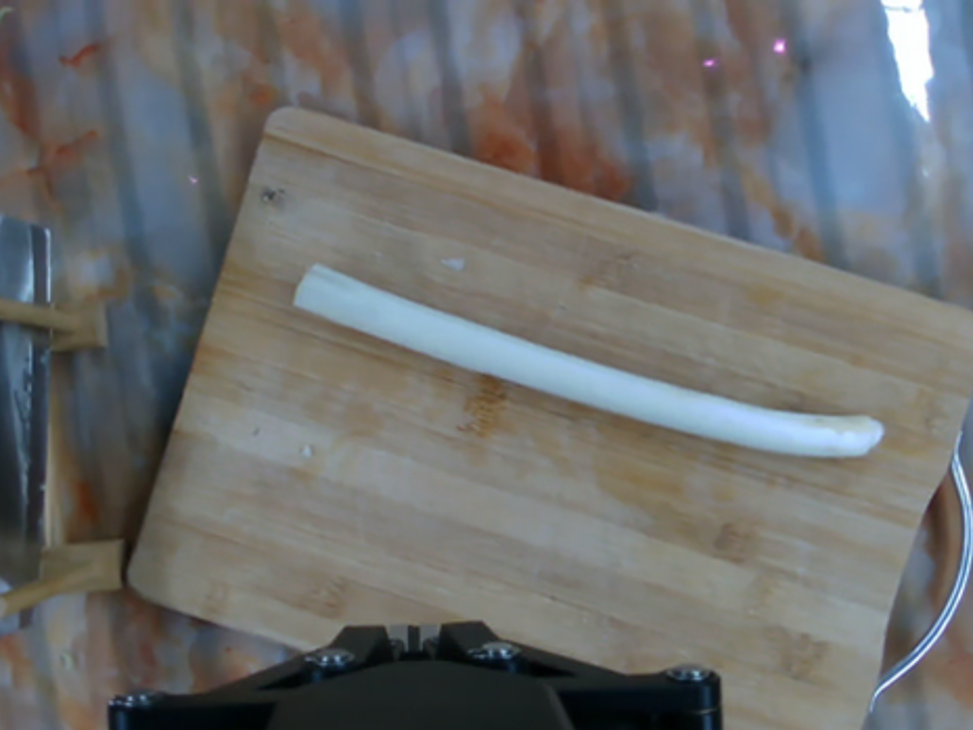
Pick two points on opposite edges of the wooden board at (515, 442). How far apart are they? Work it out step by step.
Real span ≈ 33.2 cm
Endpoints: (200, 348), (905, 560)
Span in pixels = √((905 − 200)² + (560 − 348)²) = 736 px
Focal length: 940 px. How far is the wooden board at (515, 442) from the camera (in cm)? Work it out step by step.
Distance = focal length × real span / span in pixels = 940 × 33.2 / 736 = 42.4 cm
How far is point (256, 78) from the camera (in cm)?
45.1
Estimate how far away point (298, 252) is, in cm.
43.4
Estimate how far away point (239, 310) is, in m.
0.435
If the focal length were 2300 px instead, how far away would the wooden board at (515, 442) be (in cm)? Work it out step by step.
Distance = focal length × real span / span in pixels = 2300 × 33.2 / 736 = 103.8 cm
